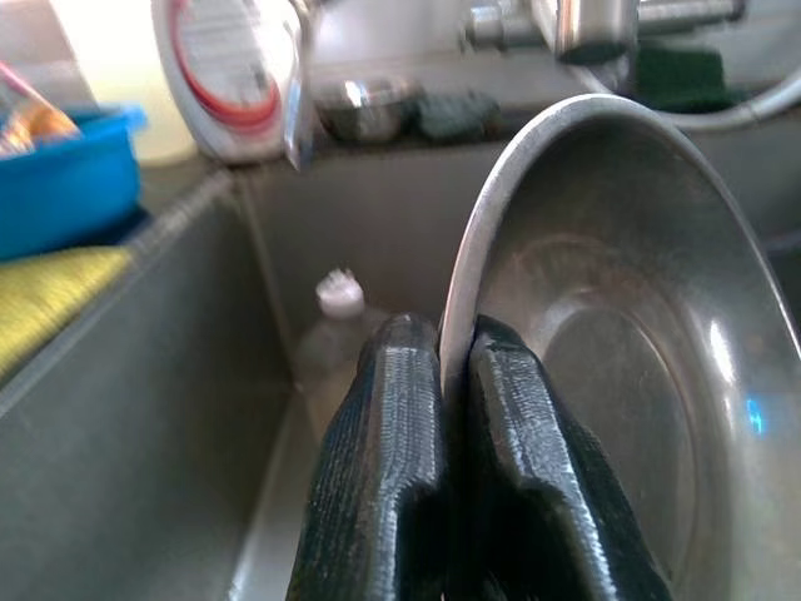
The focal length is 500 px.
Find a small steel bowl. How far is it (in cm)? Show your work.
Position in the image: (366, 112)
Opposite edges: (320, 114), (417, 108)
Size in the image = sqrt((417 - 320)^2 + (114 - 108)^2) = 97 px
Real size: about 7.2 cm
Depth = focal length * real size / size in the image = 500 * 7.2 / 97 = 37.1 cm
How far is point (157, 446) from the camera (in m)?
0.248
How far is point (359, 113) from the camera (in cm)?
36.1
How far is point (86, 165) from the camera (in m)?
0.248
